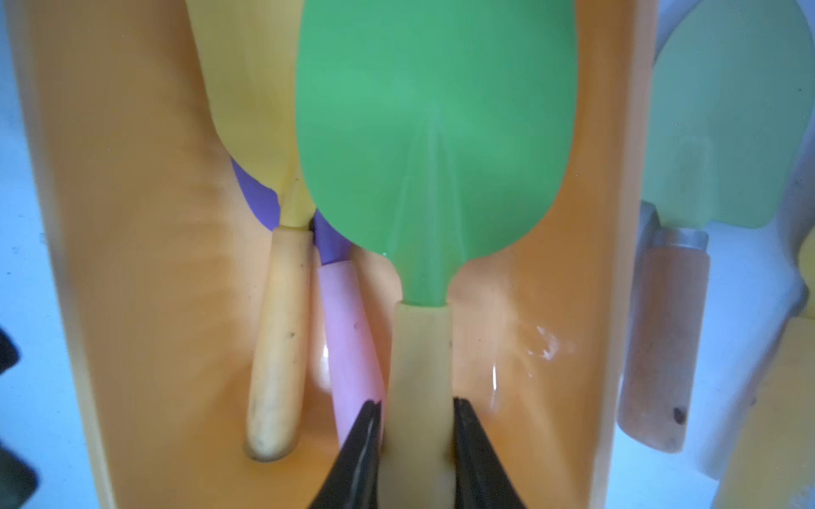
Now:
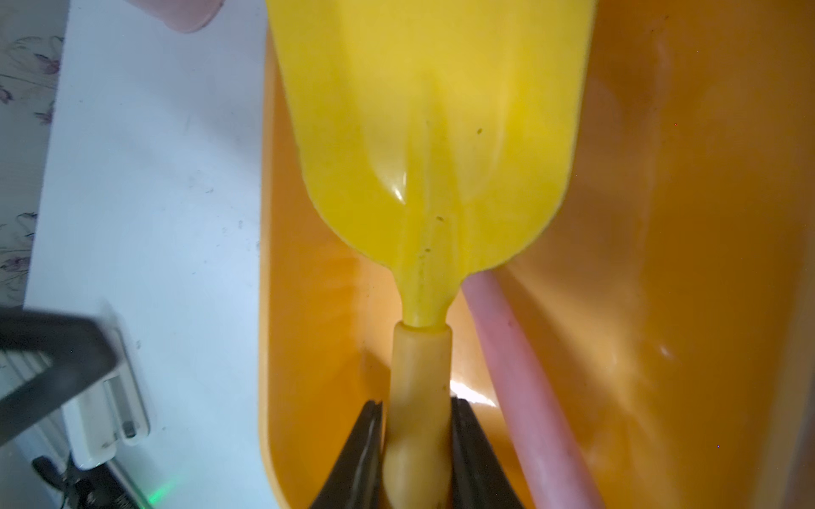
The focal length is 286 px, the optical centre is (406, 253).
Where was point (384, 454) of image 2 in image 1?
moved
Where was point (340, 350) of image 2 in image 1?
[220, 367]
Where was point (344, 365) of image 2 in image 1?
[229, 384]
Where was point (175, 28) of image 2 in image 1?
out of view
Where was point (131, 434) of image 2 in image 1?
out of view
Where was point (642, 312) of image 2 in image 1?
[516, 264]
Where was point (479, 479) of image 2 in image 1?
on the gripper
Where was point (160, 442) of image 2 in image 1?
out of view
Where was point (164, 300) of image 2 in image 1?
out of view
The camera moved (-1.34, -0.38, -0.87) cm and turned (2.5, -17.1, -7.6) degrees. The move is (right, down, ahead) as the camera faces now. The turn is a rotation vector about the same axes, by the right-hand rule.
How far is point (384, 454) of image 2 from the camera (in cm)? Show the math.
Match in image 1: it moved, so can't triangulate
Depth by eye: about 7.5 cm
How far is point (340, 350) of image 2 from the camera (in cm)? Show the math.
Match in image 1: (220, 367)
Lens distortion: small
Corrected for the turn = (220, 367) rotated by (-2.5, 17.1, 7.6) degrees = (310, 348)
Shift in x = 310 - 340 = -30 px
Pixels from centre = 310 - 406 = -96 px
Depth = (focal length * move right - pixels from centre * move ahead) / shift = (286 * (-1.34) - (-96) * (-0.87)) / (-30) = (-383.24 - 83.52) / (-30) = -466.76 / (-30) = 15.6 cm
